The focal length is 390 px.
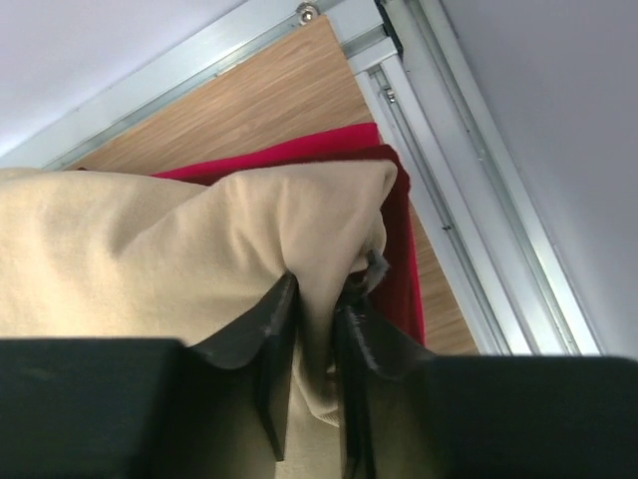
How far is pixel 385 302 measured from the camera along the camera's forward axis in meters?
0.167

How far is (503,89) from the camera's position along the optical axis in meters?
0.222

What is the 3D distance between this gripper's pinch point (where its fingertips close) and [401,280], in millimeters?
42

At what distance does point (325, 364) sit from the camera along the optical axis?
0.129 meters

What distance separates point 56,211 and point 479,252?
8.29 inches

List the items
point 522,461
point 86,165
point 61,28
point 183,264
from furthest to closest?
point 86,165 > point 61,28 > point 183,264 > point 522,461

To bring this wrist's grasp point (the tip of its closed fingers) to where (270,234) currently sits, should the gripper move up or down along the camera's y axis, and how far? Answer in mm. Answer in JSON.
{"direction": "up", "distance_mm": 20}

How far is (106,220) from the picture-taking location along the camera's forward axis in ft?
0.536

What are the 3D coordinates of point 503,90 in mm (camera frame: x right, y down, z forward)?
(105, -85, 222)

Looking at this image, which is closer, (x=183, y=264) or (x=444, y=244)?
(x=183, y=264)

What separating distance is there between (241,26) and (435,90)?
12.1cm

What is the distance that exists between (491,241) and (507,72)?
9.6cm

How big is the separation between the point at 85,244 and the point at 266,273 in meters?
0.080

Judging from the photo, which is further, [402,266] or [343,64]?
[343,64]

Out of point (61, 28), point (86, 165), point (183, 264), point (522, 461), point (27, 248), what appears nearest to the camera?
point (522, 461)

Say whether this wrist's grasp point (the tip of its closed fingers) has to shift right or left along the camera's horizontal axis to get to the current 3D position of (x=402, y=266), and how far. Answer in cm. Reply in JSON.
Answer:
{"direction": "right", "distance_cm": 3.8}

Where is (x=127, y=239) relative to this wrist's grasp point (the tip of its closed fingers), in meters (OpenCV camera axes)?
(-0.077, -0.018, 0.010)

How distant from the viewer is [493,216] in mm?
233

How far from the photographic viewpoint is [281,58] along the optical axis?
0.207 m

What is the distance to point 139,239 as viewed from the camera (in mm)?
156

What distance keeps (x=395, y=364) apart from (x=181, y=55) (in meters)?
0.236

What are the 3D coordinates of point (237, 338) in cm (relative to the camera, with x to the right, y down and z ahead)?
(-1.8, 2.2, 8.6)

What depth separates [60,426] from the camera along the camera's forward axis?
0.030m

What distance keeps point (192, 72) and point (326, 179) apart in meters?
0.151

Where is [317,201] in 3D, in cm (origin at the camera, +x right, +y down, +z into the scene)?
(-0.1, -1.3, 13.4)

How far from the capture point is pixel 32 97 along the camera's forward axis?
0.767 feet

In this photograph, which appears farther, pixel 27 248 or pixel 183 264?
pixel 27 248
